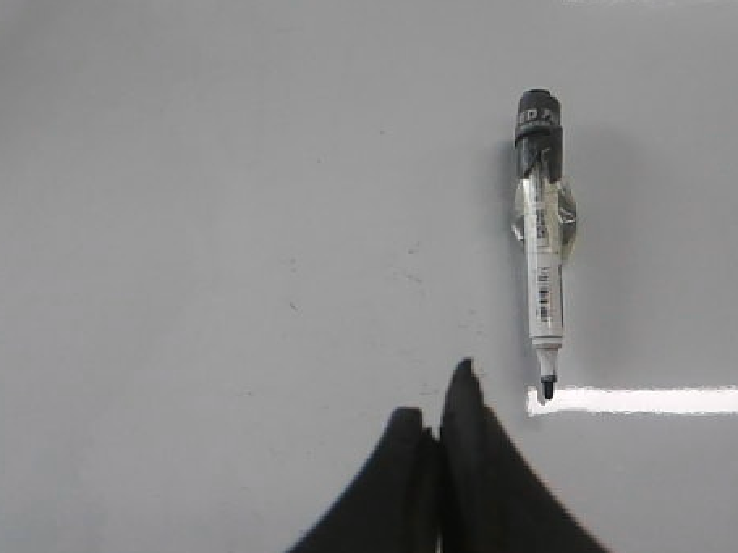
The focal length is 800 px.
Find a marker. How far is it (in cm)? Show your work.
Location: (542, 246)
Opposite edges: (544, 89), (544, 401)
Apparent size = 401 - 89 = 312 px
Physical size ≈ 13.6 cm
Depth = focal length · physical size / apparent size = 800 · 13.6 / 312 = 34.9 cm
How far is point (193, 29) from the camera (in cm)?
39.7
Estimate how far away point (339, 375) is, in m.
0.36
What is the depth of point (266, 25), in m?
0.40
